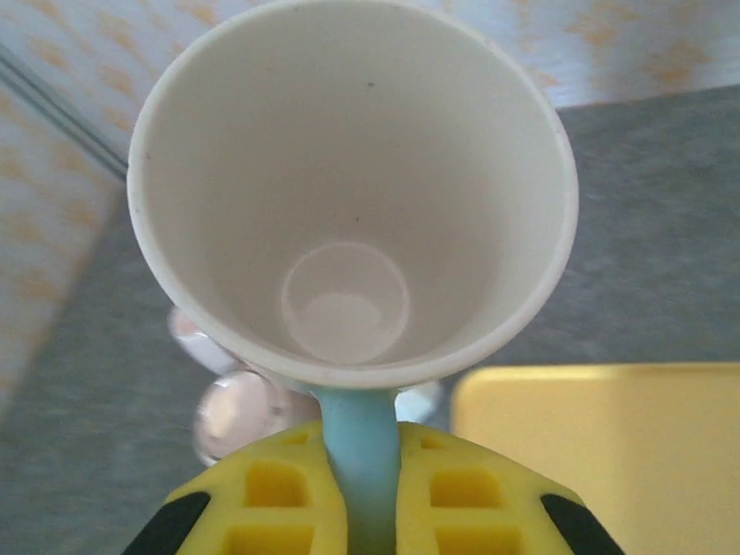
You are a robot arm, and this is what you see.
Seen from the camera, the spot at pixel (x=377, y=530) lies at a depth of 6.8 centimeters.
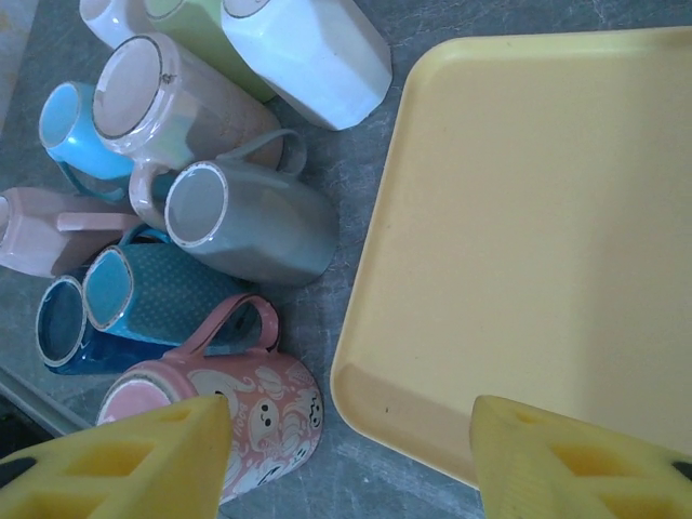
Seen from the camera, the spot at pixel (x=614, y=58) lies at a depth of 24.6 centimeters.
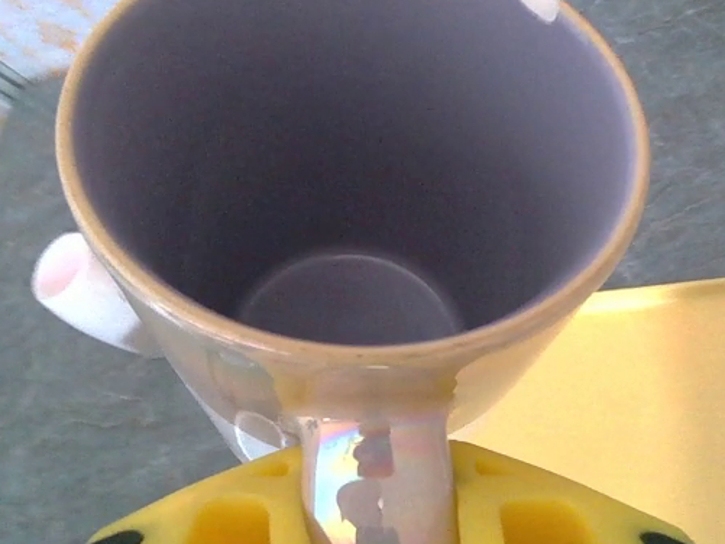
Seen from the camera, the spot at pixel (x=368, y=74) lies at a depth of 11.8 centimeters.
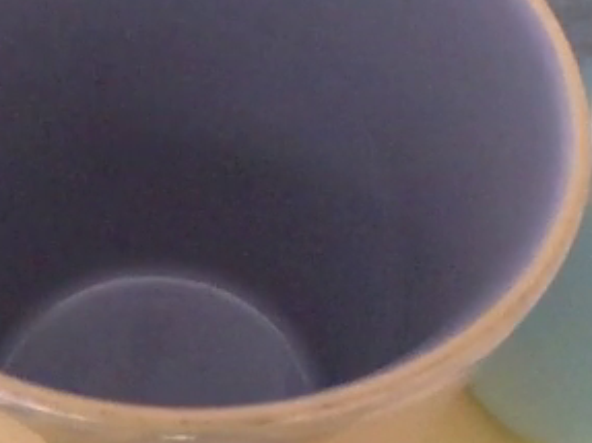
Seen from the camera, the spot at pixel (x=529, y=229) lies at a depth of 8.7 centimeters.
